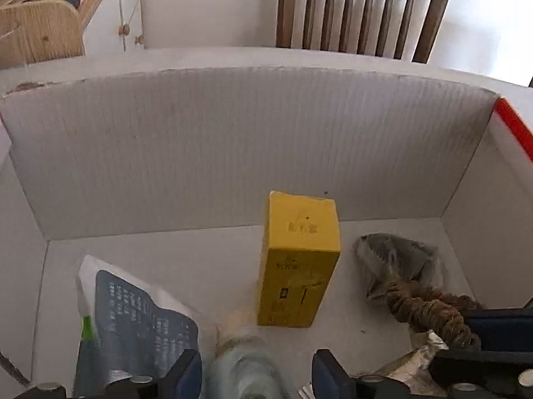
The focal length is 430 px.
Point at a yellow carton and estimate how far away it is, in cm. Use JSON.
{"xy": [298, 266], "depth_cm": 18.1}
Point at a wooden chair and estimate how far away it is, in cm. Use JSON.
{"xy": [363, 7], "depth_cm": 91.8}
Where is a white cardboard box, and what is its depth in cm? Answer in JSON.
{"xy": [239, 153], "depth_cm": 22.2}
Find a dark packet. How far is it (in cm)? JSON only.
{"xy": [397, 255], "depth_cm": 21.9}
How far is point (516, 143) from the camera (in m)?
0.190
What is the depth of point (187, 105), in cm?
19.6
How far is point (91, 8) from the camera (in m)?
0.450
